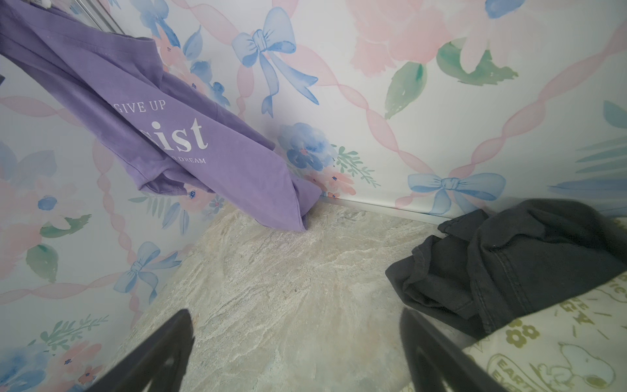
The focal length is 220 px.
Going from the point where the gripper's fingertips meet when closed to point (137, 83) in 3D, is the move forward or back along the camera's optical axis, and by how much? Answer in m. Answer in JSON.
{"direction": "forward", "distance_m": 0.161}

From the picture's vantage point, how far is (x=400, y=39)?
28.1 cm

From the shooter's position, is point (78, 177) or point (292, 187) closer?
point (292, 187)

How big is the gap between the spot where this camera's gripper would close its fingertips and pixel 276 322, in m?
0.409

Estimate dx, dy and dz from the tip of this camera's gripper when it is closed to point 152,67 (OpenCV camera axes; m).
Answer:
(-0.172, -0.196, 0.170)

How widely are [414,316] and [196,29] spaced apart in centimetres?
54.3

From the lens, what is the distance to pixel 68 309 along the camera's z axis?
53.4cm

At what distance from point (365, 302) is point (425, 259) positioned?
5.57 inches

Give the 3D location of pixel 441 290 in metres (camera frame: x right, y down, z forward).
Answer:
(0.204, 0.125, 0.309)

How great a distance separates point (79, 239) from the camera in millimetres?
536

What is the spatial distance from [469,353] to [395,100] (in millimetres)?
335

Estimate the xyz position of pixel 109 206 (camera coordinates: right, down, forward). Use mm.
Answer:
(-491, 25, 576)

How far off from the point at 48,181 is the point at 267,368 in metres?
0.600

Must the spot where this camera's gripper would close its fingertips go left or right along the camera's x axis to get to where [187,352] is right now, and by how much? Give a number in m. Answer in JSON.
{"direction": "left", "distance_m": 0.040}

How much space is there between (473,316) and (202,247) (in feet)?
2.172

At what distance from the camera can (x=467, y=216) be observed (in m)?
0.374

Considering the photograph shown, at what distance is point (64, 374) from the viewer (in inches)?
21.44

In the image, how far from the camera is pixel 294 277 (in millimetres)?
497

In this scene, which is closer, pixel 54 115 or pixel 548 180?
pixel 548 180

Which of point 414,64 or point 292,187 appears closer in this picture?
point 414,64

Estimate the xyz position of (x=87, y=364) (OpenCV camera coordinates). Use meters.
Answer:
(-0.553, 0.418, 0.579)

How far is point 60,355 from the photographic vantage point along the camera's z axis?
0.534 meters

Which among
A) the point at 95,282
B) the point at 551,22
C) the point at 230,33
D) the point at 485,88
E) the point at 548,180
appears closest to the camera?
the point at 551,22

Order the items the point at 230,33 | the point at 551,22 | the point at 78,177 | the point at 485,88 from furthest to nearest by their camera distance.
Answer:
the point at 78,177
the point at 230,33
the point at 485,88
the point at 551,22

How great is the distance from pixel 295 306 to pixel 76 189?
1.876 ft

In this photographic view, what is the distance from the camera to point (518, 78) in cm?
25.3

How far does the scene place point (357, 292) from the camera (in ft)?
1.389
